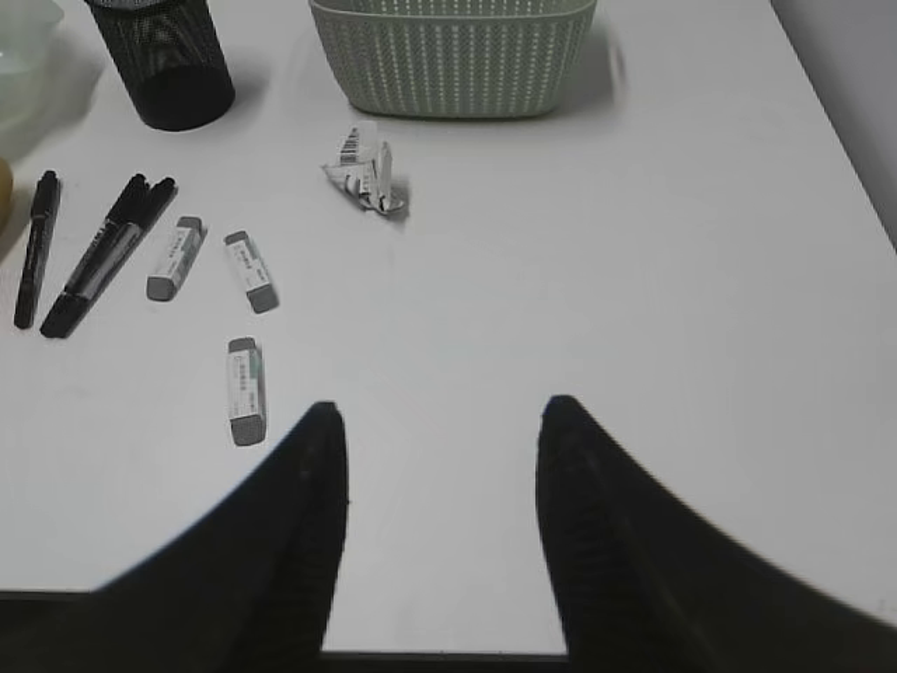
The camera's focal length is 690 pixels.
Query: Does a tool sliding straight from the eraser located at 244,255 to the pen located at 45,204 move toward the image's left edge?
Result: Yes
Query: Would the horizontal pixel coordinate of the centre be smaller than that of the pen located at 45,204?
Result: No
